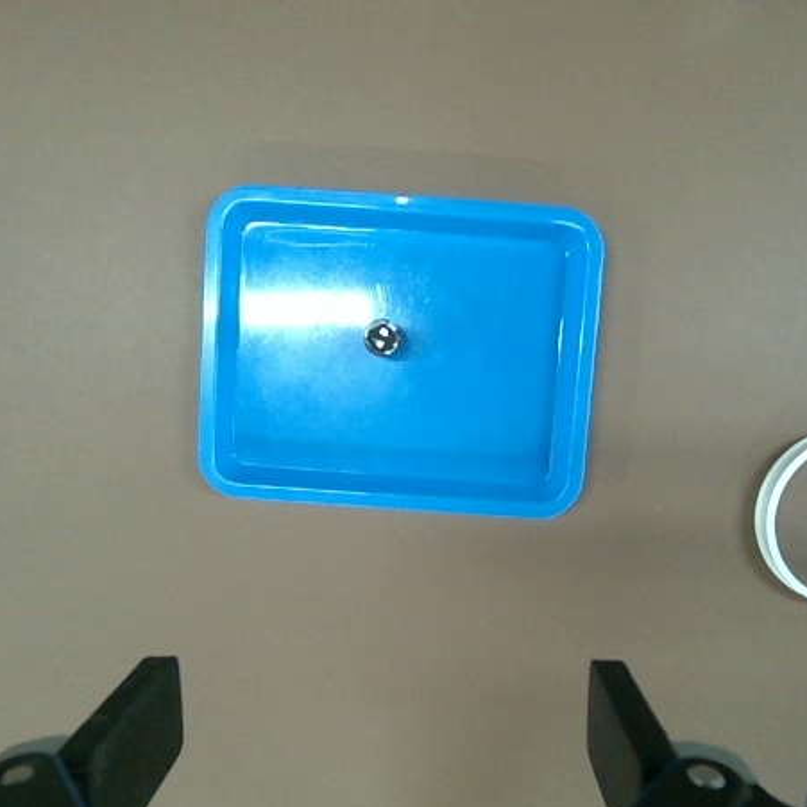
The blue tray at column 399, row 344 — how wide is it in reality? Roughly 33.5 cm
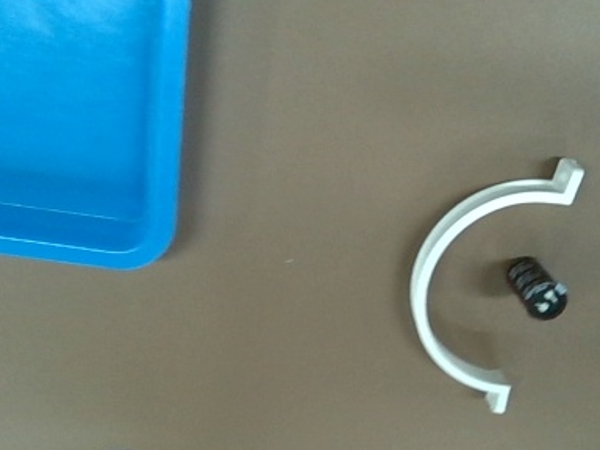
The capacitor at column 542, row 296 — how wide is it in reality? Roughly 2.6 cm
